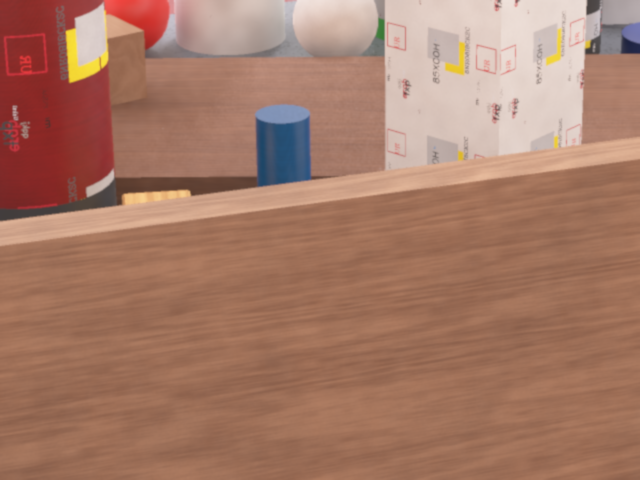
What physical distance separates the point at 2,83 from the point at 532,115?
0.26 metres

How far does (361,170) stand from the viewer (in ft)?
3.74

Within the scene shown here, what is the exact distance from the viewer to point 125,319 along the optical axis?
0.68m

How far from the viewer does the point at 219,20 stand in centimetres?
137.7

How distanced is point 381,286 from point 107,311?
96mm

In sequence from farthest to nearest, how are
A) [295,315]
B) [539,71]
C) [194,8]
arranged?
1. [194,8]
2. [539,71]
3. [295,315]

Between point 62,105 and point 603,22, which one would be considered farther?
point 603,22

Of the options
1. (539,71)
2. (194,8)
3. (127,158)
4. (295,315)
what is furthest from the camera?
(194,8)

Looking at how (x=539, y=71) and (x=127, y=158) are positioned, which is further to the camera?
(x=127, y=158)

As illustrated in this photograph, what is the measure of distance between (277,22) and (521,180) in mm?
711

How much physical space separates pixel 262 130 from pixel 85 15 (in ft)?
0.38

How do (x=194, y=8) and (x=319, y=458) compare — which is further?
(x=194, y=8)

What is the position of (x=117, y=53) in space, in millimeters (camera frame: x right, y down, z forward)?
(-122, -113, 1236)

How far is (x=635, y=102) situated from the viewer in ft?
4.05

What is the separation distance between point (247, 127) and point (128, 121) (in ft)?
0.24

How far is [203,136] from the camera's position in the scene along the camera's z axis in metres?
1.19

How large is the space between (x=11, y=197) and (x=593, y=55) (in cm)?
44.8

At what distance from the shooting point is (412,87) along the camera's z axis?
1027 mm

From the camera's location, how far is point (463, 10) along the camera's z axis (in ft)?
3.24

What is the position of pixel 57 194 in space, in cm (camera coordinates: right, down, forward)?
(-13.3, -2.3, 103.9)

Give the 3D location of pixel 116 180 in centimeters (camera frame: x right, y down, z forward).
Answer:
(-11.3, -3.3, 113.8)

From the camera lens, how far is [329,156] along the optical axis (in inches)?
45.73

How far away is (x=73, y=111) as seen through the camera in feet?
3.37
